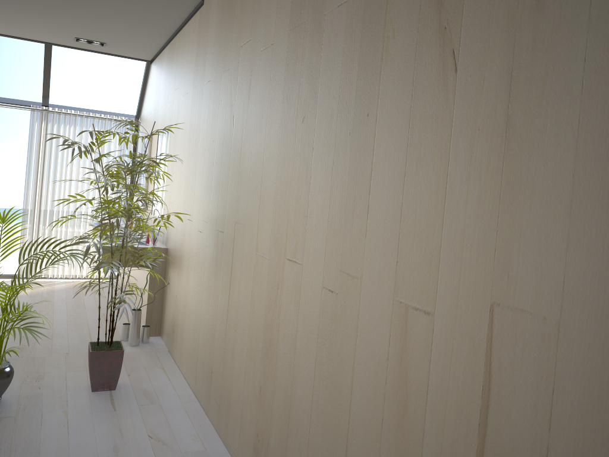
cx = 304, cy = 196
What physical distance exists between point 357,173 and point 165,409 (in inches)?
86.2

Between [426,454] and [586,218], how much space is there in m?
0.75

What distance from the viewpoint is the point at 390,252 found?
155 centimetres

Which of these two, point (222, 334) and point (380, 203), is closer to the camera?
point (380, 203)

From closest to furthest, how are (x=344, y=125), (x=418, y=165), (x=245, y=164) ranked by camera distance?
(x=418, y=165) → (x=344, y=125) → (x=245, y=164)

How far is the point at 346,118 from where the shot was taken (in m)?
1.86

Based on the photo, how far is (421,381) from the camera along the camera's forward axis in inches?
54.4

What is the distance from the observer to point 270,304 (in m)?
2.37

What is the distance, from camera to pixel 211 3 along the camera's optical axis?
3796mm

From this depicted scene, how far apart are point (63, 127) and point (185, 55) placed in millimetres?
2780

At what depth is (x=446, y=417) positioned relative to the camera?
129cm

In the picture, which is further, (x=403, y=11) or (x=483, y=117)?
(x=403, y=11)

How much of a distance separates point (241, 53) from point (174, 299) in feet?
6.88

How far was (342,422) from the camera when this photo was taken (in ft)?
5.68

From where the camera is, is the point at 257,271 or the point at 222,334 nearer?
the point at 257,271

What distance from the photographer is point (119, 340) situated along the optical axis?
4.39 meters

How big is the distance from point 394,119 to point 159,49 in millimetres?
4687

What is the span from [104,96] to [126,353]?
13.6m

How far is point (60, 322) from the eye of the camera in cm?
475

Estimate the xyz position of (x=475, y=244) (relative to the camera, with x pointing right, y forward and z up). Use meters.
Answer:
(0.40, 1.24, -0.11)

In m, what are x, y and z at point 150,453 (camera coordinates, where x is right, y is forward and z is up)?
(-0.77, 2.64, -1.28)

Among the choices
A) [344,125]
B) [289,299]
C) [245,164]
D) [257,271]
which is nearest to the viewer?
[344,125]

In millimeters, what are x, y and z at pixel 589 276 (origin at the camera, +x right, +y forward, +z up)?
(527, 976, -147)
